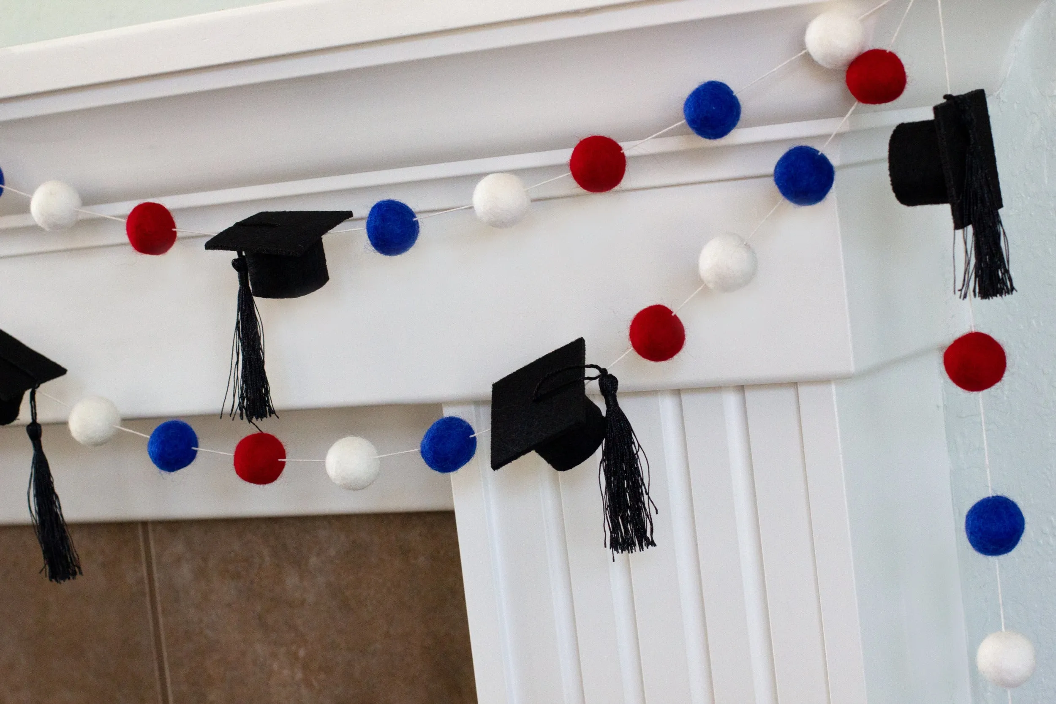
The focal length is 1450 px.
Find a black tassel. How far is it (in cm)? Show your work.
Location: (981, 222)
Edges: (964, 97), (989, 298)
Size in the image = √((989 − 964)² + (298 − 97)²) = 203 px
Actual size ≈ 8.7 cm
Distance = focal length × actual size ÷ size in the image = 1450 × 8.7 ÷ 203 = 62.1 cm
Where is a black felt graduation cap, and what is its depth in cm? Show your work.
Location: (575, 437)
Edges: (518, 369), (654, 544)
Size in the image = √((654 − 518)² + (544 − 369)²) = 222 px
Actual size ≈ 10.3 cm
Distance = focal length × actual size ÷ size in the image = 1450 × 10.3 ÷ 222 = 67.3 cm
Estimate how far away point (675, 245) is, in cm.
67.9
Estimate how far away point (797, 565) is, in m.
0.697
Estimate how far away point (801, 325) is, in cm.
66.5
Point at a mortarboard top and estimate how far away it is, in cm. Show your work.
Location: (282, 249)
Edges: (206, 248), (351, 216)
Size in the image = √((351 − 206)² + (248 − 216)²) = 148 px
Actual size ≈ 7.2 cm
Distance = focal length × actual size ÷ size in the image = 1450 × 7.2 ÷ 148 = 70.5 cm
